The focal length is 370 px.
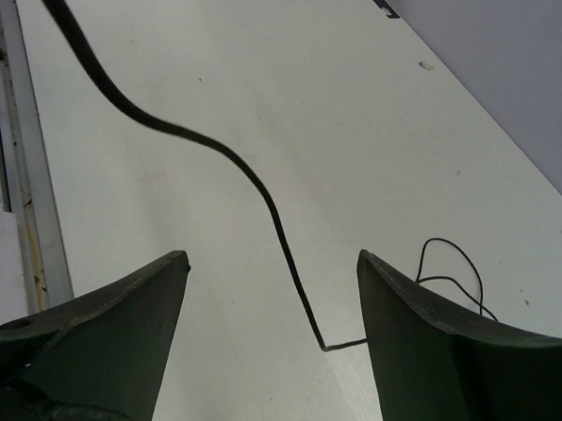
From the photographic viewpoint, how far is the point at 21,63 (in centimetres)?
48.9

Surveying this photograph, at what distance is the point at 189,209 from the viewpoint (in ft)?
1.365

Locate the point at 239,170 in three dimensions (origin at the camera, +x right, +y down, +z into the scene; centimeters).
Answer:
(-5.2, -4.9, 46.3)

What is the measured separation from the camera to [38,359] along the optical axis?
0.060 meters

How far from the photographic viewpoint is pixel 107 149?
1.428 feet

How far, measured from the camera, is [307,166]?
1.619 ft

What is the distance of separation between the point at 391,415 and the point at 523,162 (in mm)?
649

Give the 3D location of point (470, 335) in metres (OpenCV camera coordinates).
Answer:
(0.035, 0.023, 0.067)

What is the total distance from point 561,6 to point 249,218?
1.823 feet

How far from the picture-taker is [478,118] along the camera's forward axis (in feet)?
2.142

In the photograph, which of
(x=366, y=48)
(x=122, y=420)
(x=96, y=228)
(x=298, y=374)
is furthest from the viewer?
(x=366, y=48)

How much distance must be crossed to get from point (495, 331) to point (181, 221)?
366mm

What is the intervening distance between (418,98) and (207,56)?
1.183ft

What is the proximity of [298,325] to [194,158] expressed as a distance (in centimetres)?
23.5

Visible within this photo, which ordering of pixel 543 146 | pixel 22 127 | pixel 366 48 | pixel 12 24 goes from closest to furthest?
1. pixel 22 127
2. pixel 12 24
3. pixel 543 146
4. pixel 366 48

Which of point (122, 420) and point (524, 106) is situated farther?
point (524, 106)

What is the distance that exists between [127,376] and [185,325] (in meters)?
0.264

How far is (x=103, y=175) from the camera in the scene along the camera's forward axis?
41.5 cm

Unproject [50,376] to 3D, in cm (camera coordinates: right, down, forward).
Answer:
(-4.0, 2.9, 6.3)

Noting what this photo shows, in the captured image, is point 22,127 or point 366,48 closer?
point 22,127

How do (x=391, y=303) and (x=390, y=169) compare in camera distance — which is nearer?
(x=391, y=303)

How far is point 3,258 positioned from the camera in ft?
1.120

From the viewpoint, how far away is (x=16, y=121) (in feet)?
1.447
